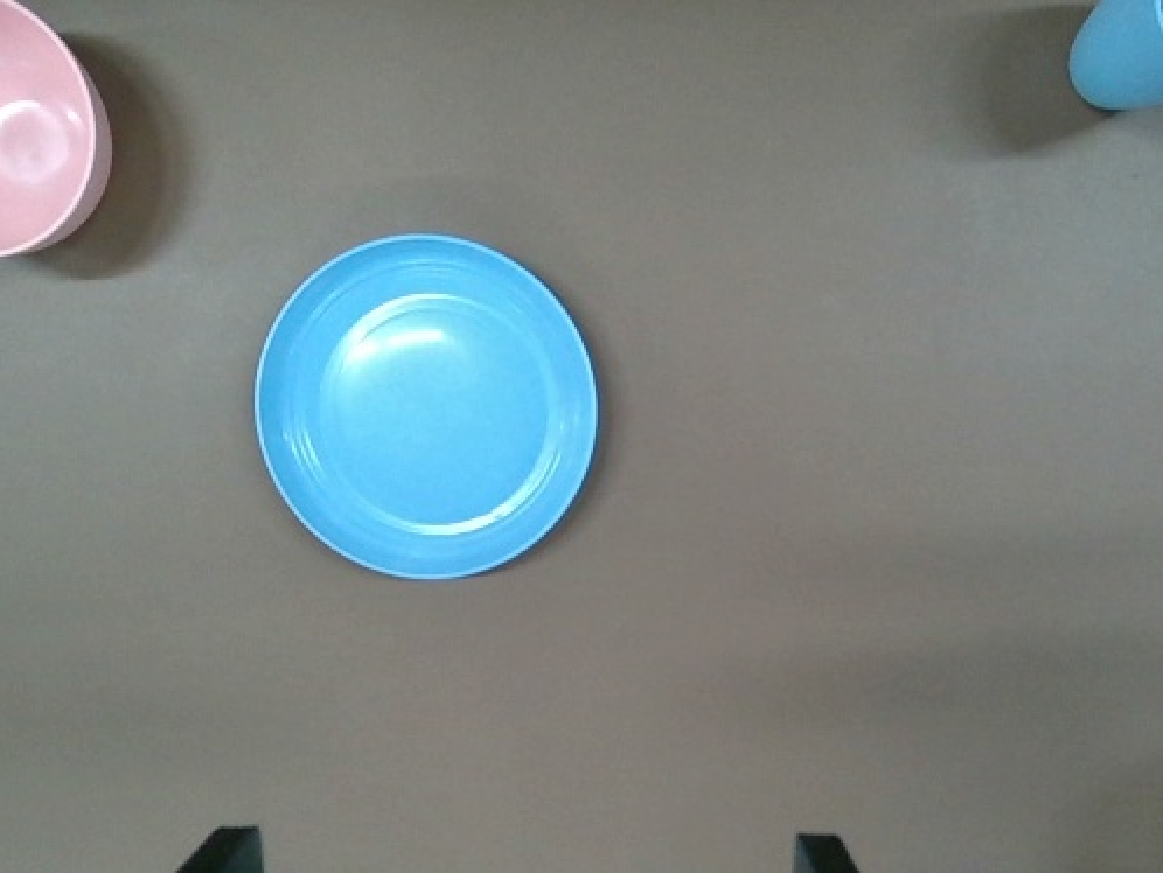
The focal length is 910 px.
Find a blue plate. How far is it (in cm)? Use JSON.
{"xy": [430, 409], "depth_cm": 54.2}
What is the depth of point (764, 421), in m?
0.547
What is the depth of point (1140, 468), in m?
0.549
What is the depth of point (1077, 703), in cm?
57.6
